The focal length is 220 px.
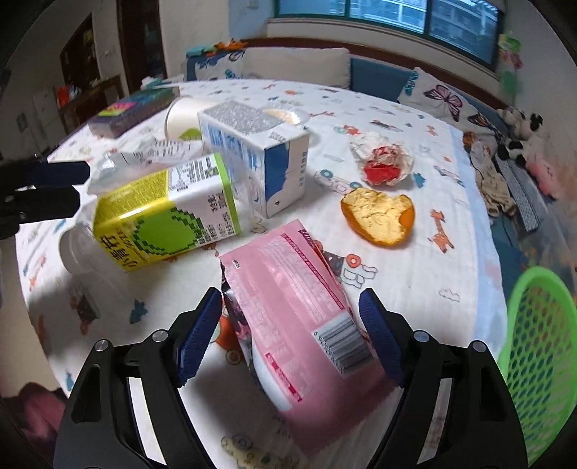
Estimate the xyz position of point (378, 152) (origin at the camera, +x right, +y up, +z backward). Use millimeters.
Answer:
(77, 70, -173)

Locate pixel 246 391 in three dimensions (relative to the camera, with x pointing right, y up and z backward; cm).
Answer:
(-2.4, -8.7, -9.9)

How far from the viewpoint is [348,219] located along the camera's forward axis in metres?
0.164

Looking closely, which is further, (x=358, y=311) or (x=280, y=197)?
(x=280, y=197)

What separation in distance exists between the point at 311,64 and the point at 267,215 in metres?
1.110

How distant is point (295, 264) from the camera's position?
0.121 m

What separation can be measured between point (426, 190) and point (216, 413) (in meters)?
0.271

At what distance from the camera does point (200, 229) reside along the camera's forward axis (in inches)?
5.57

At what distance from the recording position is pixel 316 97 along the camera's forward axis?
15.43 inches

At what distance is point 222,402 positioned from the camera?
0.093 m

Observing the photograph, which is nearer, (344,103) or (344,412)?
(344,412)

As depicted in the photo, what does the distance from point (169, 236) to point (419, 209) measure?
0.216m

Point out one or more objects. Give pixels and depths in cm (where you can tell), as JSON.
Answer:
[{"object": "orange peel", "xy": [378, 216], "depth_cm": 15.6}, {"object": "blue-and-white carton", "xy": [251, 151], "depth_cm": 14.0}, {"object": "yellow label", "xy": [162, 213], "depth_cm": 11.8}, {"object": "pink packet", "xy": [288, 288], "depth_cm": 11.2}, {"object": "green mesh basket", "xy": [541, 353]}, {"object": "crumpled red-and-white wrapper", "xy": [381, 158], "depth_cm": 17.7}]

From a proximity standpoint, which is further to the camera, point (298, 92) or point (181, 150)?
point (298, 92)

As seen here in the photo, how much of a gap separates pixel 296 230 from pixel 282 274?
0.037m

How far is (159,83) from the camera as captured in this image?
3.888 ft

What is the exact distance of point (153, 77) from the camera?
1895mm

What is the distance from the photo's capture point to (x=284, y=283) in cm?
11.4
